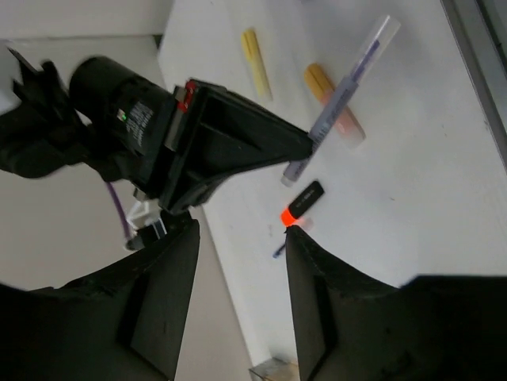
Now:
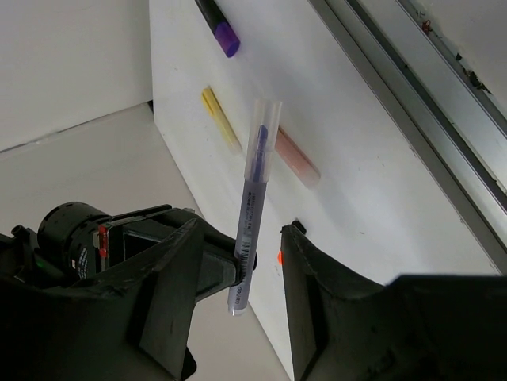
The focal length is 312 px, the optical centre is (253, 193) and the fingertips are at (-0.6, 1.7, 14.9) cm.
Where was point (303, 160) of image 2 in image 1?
[349, 119]
